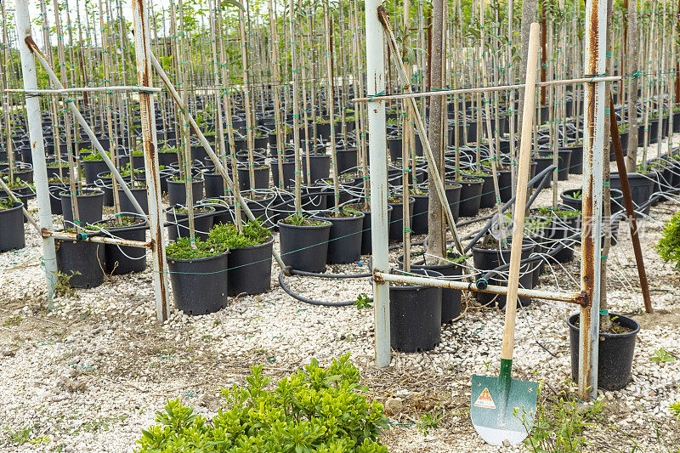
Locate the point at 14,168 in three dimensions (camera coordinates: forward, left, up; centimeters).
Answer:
(863, 455, 81)

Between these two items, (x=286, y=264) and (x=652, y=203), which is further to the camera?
(x=652, y=203)

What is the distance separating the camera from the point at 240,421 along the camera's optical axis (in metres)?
1.99

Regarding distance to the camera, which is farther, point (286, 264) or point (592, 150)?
point (286, 264)

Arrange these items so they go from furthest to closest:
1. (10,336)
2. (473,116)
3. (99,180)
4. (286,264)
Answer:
1. (473,116)
2. (99,180)
3. (286,264)
4. (10,336)

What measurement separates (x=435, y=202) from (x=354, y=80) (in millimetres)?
6456

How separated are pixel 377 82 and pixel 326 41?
3.09m

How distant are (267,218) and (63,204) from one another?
2529mm

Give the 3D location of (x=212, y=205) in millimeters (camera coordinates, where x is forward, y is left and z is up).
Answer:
(6152, 1276, 212)

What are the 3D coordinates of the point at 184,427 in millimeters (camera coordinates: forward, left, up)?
(1945, 489, -633)

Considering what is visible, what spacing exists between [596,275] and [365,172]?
306cm

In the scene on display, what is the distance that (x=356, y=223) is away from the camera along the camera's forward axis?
17.7 ft

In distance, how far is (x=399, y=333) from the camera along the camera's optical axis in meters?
3.58

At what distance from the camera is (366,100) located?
3215mm

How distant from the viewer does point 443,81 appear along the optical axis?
3699 mm

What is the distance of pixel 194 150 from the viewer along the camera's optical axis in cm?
984

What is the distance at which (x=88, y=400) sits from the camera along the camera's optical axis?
320cm

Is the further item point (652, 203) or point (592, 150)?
point (652, 203)

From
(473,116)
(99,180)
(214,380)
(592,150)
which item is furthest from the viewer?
(473,116)

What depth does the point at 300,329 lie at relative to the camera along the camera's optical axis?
13.3ft

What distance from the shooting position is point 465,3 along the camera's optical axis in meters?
13.2

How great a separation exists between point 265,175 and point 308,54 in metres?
5.71

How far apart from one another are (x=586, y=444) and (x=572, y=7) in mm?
10176
